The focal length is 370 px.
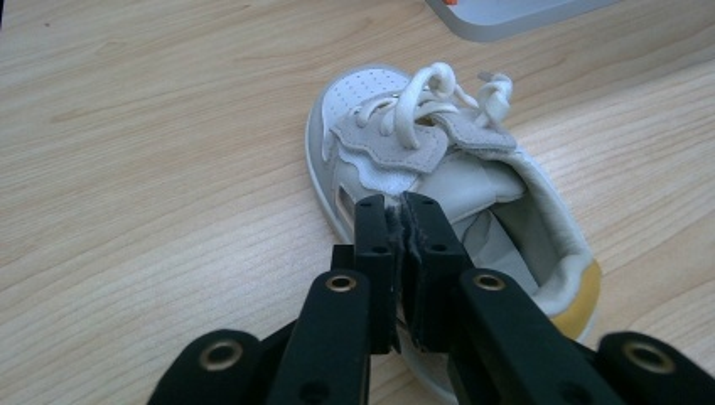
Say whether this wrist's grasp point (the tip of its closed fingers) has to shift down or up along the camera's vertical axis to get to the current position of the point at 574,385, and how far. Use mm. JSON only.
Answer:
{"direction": "down", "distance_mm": 17}

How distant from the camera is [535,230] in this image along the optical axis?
0.133 meters

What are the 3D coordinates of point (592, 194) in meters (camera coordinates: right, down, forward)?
(0.117, -0.004, 0.181)

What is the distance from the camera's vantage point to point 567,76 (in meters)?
0.222

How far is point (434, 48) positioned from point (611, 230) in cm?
15.2

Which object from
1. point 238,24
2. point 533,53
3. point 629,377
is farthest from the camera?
point 238,24

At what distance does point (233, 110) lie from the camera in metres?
0.222

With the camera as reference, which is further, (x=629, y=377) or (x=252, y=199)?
(x=252, y=199)

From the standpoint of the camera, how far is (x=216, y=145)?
0.686ft

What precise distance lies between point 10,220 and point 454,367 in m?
0.235

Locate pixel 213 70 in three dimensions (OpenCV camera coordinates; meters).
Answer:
(-0.096, -0.088, 0.242)

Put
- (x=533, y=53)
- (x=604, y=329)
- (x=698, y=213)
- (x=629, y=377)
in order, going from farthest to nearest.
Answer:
(x=533, y=53), (x=698, y=213), (x=604, y=329), (x=629, y=377)

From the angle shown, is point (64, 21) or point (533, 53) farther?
point (64, 21)

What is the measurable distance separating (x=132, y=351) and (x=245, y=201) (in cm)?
8.2

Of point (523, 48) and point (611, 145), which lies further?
point (523, 48)

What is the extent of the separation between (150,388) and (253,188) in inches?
3.91

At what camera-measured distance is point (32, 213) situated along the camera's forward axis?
0.193 meters

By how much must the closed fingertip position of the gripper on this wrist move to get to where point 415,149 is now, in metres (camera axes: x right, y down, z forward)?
(0.011, -0.027, 0.018)

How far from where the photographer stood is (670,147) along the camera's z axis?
0.629ft

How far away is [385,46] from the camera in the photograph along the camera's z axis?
0.245 metres

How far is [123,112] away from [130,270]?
111 millimetres

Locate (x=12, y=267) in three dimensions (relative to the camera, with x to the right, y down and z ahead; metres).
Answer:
(-0.169, 0.032, 0.178)

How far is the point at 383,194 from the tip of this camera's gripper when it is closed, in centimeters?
1.9

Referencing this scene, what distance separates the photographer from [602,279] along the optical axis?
0.523ft

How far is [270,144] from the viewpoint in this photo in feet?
0.680

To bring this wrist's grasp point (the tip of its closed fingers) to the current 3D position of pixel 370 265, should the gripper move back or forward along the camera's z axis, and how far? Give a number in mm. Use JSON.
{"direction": "back", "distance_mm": 34}

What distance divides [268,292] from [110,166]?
0.409 feet
